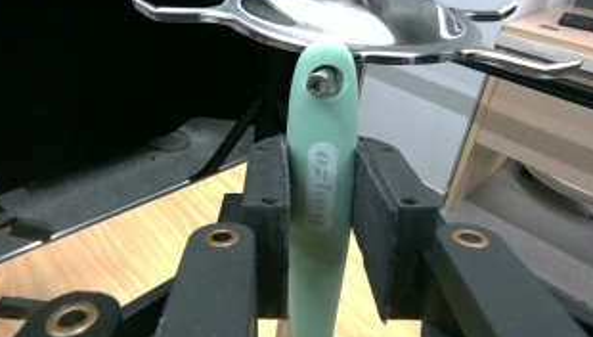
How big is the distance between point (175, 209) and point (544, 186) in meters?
1.817

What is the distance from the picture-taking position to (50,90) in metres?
1.386

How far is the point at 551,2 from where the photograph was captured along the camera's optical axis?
150.3cm

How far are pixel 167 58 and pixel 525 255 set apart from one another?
1.546 metres

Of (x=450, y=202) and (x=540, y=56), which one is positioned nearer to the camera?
(x=540, y=56)

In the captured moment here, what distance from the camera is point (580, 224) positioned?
1.693 meters

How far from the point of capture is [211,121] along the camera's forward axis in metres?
2.133

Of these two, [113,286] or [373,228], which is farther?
[113,286]

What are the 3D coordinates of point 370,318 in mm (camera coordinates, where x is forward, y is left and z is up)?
(511, -88, -179)

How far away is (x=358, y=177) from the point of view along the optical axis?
9.8 centimetres

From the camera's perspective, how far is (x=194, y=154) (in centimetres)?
187.3

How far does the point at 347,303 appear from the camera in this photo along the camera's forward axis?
1.725ft

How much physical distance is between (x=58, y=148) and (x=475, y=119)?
151.5 cm

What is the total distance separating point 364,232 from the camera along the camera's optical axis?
0.312ft

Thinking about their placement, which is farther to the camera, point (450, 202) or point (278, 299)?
point (450, 202)

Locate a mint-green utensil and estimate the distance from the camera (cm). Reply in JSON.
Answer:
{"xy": [320, 203], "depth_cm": 10.8}

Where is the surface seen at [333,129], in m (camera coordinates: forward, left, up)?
(0.096, -0.009, 0.009)

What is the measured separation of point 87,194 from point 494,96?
1.514m

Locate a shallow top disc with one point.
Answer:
(347, 10)
